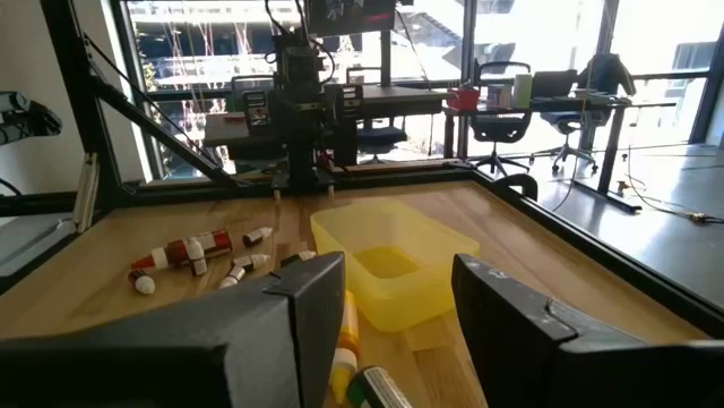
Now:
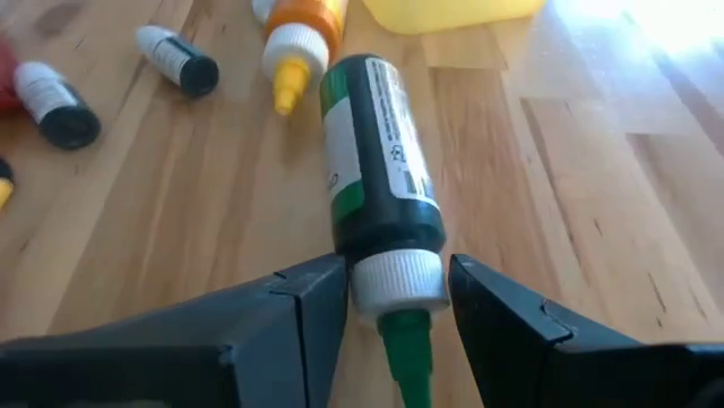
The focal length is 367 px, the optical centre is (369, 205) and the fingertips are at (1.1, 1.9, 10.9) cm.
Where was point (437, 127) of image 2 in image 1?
[425, 388]
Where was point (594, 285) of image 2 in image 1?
out of view
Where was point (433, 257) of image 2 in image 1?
out of view
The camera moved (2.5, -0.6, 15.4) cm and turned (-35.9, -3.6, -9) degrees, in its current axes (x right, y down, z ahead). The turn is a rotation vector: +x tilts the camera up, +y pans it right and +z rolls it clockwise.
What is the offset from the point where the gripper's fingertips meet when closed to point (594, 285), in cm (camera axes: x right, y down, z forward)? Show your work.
In image 1: out of view, so can't triangulate
Depth by eye: about 13.6 cm
Right of the camera = (x - centre x) * depth / focal length = (594 - 369) * 13.6 / 367 = 8.3 cm
Down from the camera = (y - centre y) * depth / focal length = (285 - 205) * 13.6 / 367 = 3.0 cm
From the fingertips = (right, down, depth) - fingertips = (8.3, 3.0, 13.6) - (1.1, 1.9, 10.9) = (7.2, 1.1, 2.7) cm
Would the fingertips close on that exact spot? no
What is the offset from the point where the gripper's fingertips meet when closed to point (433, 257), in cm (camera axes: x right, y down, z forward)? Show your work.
In image 1: out of view, so can't triangulate
Depth by eye: about 10.0 cm
Right of the camera = (x - centre x) * depth / focal length = (433 - 369) * 10.0 / 367 = 1.7 cm
Down from the camera = (y - centre y) * depth / focal length = (257 - 205) * 10.0 / 367 = 1.4 cm
From the fingertips = (right, down, depth) - fingertips = (1.7, 1.4, 10.0) - (1.1, 1.9, 10.9) = (0.6, -0.5, -0.9) cm
Would the fingertips close on that exact spot? yes
